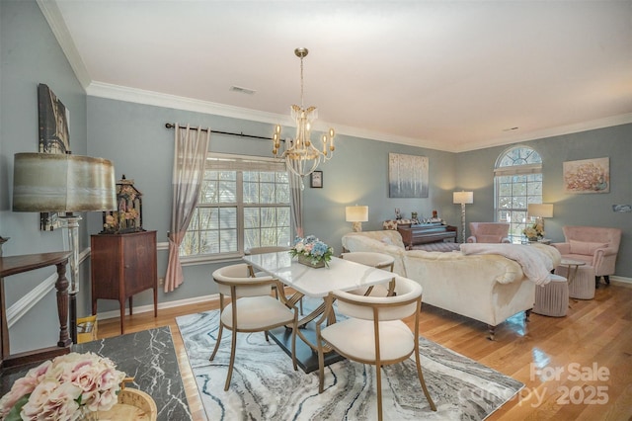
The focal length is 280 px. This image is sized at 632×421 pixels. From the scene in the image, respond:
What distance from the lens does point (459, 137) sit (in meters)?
6.18

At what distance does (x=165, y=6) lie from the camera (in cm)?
203

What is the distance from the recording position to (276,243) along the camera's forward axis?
4.59m

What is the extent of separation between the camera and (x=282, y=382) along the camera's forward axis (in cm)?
216

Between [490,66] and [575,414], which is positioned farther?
[490,66]

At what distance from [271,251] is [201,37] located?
2.32 meters

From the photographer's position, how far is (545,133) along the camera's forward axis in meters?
5.52

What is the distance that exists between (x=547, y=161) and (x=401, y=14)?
5.26 metres

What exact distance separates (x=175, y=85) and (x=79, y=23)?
1.16 meters

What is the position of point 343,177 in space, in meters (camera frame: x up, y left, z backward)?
(0.62, -0.51, -5.23)

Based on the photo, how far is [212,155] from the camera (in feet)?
13.1

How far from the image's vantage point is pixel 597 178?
193 inches

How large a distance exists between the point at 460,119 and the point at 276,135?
12.2 feet

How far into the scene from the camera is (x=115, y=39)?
2.43m

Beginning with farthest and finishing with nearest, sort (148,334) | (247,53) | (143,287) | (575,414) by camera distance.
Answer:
(143,287)
(247,53)
(575,414)
(148,334)

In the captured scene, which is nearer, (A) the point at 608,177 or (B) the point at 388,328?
(B) the point at 388,328

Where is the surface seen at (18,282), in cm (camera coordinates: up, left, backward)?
(-39, 163, -154)

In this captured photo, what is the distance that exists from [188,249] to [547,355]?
4202 mm

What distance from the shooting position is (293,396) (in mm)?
2004

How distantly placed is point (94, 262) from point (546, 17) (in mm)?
4645

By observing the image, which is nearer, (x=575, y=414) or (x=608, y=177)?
(x=575, y=414)

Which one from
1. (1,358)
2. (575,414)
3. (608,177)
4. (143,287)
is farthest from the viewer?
(608,177)

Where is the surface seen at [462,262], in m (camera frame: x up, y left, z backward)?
(-0.54, -1.52, -2.89)
